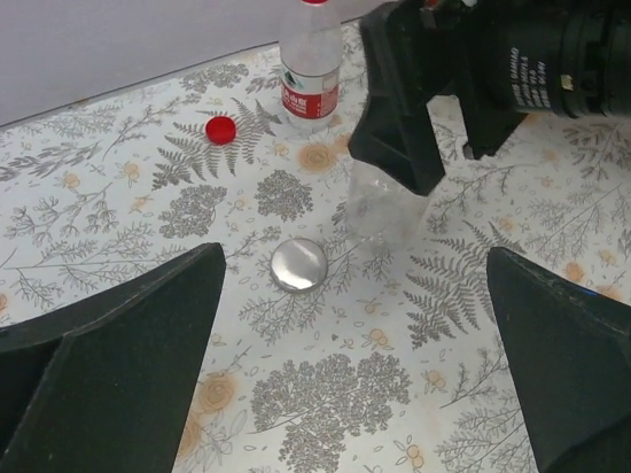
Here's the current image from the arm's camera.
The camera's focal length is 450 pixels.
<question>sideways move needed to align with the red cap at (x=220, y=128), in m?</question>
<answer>0.150 meters to the left</answer>
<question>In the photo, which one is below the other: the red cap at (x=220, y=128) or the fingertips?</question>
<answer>the fingertips</answer>
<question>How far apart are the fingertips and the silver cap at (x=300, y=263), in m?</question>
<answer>0.277 meters</answer>
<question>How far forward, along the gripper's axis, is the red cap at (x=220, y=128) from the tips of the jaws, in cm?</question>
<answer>29.2 centimeters</answer>
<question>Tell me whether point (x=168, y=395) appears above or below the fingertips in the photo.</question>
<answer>below</answer>
